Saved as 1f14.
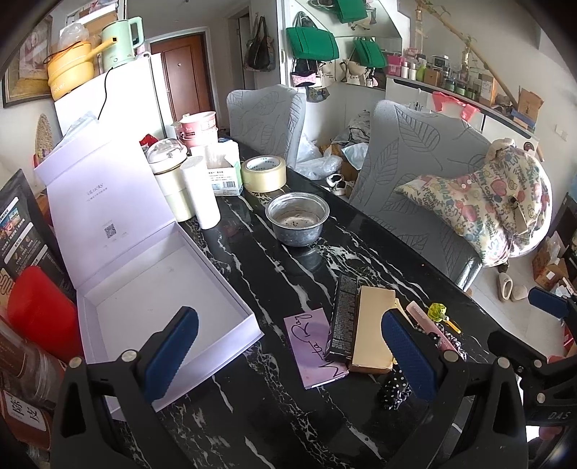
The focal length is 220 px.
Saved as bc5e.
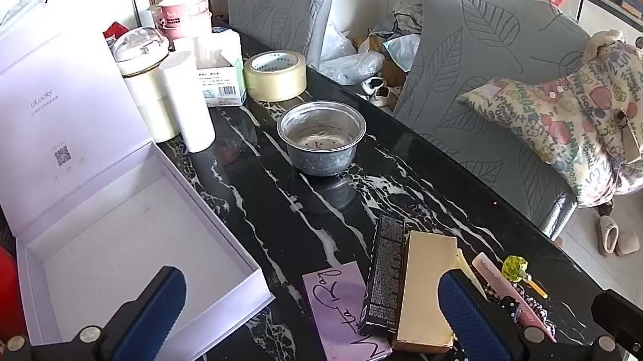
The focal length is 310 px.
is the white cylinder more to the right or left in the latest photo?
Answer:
left
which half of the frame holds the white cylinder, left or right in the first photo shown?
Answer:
left
